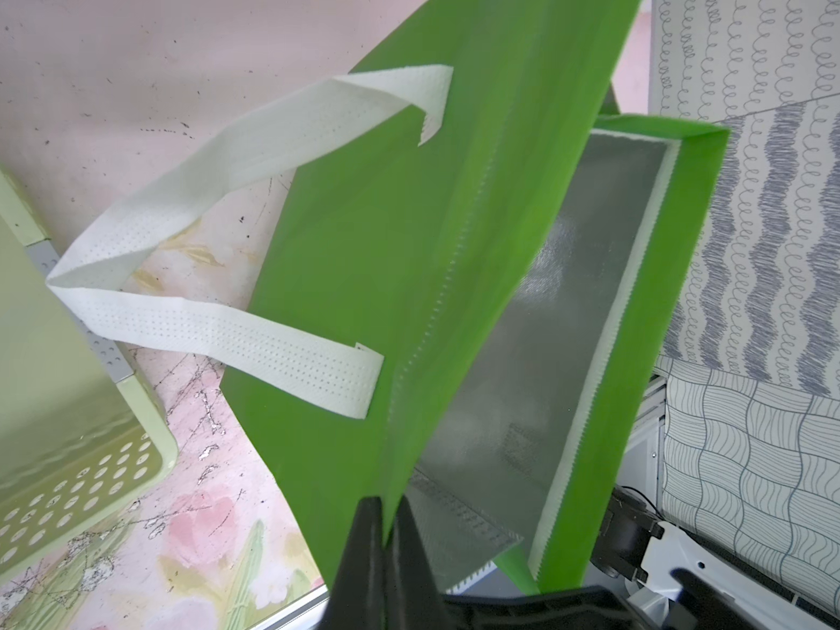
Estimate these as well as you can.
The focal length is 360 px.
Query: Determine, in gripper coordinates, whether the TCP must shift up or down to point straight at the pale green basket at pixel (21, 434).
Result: Down
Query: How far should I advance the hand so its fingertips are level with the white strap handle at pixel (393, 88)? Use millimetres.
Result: 89 millimetres
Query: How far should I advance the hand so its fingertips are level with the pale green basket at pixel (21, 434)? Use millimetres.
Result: 132 millimetres
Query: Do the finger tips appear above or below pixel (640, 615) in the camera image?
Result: Above
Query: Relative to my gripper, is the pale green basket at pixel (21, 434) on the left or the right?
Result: Left
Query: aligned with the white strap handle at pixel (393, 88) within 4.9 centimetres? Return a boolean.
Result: False
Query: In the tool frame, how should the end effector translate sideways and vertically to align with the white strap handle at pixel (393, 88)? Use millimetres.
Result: Right by 4 millimetres, then up by 97 millimetres
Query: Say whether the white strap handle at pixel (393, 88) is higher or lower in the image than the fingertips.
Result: Higher
